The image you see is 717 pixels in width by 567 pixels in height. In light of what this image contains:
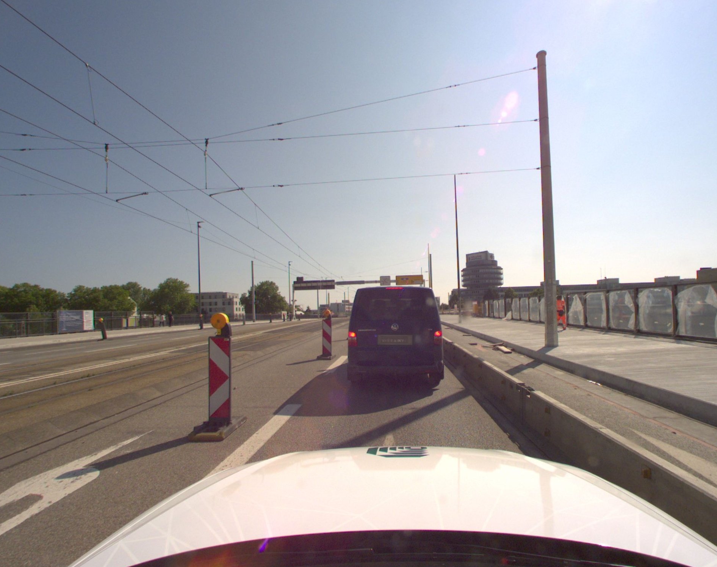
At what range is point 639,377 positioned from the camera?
629 centimetres

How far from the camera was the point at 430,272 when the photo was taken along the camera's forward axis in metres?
57.0

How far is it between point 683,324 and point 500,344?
19.6 ft

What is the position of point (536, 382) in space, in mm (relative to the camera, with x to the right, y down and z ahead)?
(3658, 1978, 7083)

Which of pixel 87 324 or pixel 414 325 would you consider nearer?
pixel 414 325

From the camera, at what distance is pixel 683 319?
11259mm

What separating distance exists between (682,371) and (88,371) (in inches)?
500

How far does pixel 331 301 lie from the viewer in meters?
11.6

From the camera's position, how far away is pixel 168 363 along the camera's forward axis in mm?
10084

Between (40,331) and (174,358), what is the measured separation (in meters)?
27.6

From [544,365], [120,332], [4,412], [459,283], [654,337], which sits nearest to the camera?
[4,412]

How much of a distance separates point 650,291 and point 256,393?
14.5m

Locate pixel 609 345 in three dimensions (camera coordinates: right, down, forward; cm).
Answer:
(785, 189, 1066)

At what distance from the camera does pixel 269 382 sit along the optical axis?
25.9 feet

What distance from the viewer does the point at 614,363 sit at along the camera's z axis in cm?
773

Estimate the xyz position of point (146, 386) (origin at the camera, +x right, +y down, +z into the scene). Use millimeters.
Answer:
(-3804, 1864, 6975)

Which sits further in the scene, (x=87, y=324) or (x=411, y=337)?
(x=87, y=324)

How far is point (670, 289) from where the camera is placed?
38.9 feet

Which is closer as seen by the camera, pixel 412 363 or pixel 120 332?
pixel 412 363

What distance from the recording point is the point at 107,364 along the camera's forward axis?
1002cm

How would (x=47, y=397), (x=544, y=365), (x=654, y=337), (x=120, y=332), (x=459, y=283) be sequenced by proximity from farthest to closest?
(x=120, y=332) → (x=459, y=283) → (x=654, y=337) → (x=544, y=365) → (x=47, y=397)

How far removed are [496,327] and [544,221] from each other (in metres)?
11.1

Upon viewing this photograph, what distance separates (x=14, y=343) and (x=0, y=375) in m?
20.2
